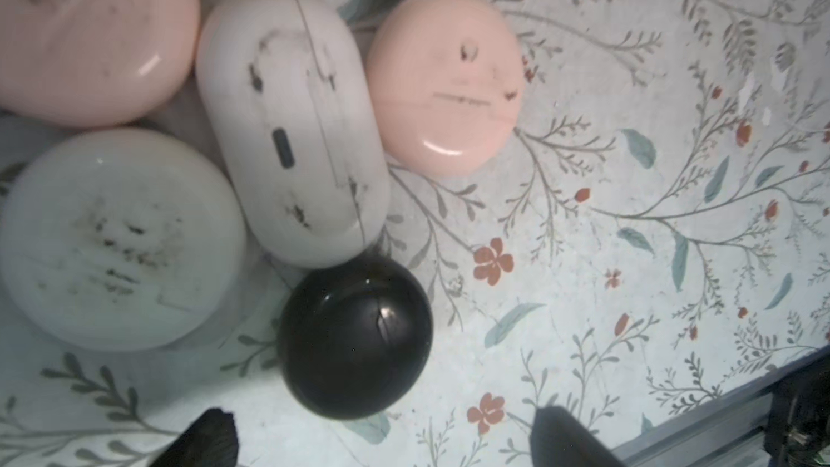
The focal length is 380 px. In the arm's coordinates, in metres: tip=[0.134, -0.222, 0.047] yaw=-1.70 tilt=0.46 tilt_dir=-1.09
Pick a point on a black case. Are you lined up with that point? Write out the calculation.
Black case: at (355, 337)
Where the gripper would land: (357, 385)
Offset right in the picture: about -0.001 m
Offset up in the picture: about 0.015 m
Picture right, in the arm's axes = (cos(yaw), sin(yaw)) = (cos(-1.70), sin(-1.70)) = (-0.129, -0.992)
Picture up, in the arm's axes = (-sin(yaw), cos(yaw)) = (0.992, -0.129)
Move = offset right * picture right + offset up * picture up = -0.001 * (-0.129, -0.992) + 0.015 * (0.992, -0.129) = (0.015, -0.001) m
Target = tip + move = (0.134, -0.222) + (0.015, -0.001) = (0.149, -0.223) m
Distance to move = sqrt(0.015^2 + (-0.001)^2) = 0.015 m
Lined up (within 0.02 m)? 0.015 < 0.02, so yes
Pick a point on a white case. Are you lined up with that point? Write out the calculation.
White case: at (291, 124)
Where the gripper would land: (357, 385)
Offset right in the picture: about -0.016 m
Offset up in the picture: about 0.070 m
Picture right, in the arm's axes = (cos(yaw), sin(yaw)) = (cos(-1.70), sin(-1.70)) = (-0.129, -0.992)
Picture up, in the arm's axes = (-sin(yaw), cos(yaw)) = (0.992, -0.129)
Move = offset right * picture right + offset up * picture up = -0.016 * (-0.129, -0.992) + 0.070 * (0.992, -0.129) = (0.072, 0.007) m
Target = tip + move = (0.134, -0.222) + (0.072, 0.007) = (0.206, -0.215) m
Distance to move = sqrt(0.072^2 + 0.007^2) = 0.072 m
Lined up (within 0.02 m)? 0.072 >= 0.02, so no
